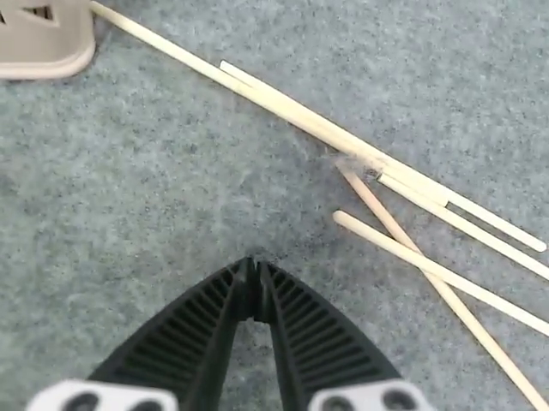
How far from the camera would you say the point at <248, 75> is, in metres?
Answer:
0.193
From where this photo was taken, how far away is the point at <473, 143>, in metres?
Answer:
0.225
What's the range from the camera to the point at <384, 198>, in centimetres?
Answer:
19.6
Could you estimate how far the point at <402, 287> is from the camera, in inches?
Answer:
7.3
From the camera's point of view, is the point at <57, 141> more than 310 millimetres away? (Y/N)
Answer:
N
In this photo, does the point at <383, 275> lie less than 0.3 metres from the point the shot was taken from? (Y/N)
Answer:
Y
